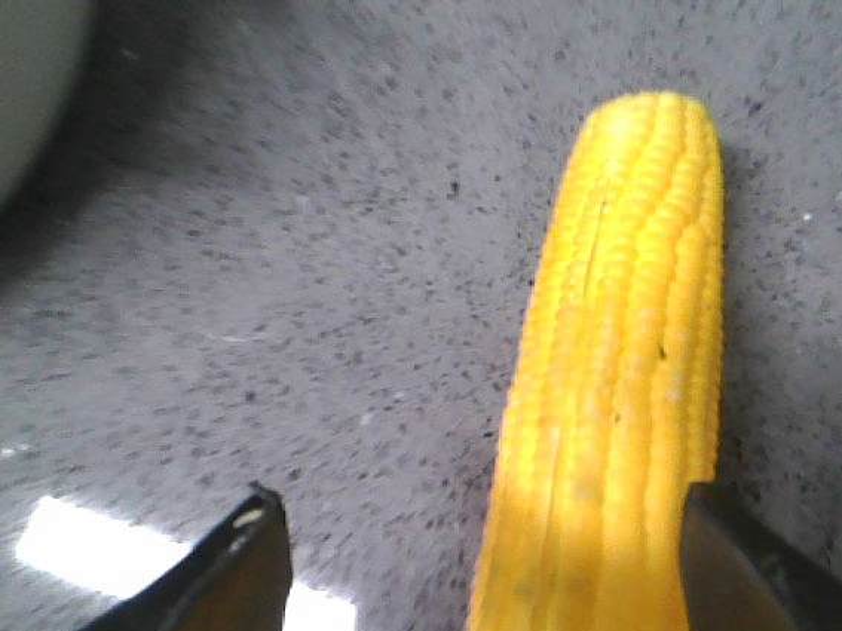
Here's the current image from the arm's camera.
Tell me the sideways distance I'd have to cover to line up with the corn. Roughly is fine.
right: 29 millimetres
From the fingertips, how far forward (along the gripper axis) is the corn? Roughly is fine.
46 millimetres
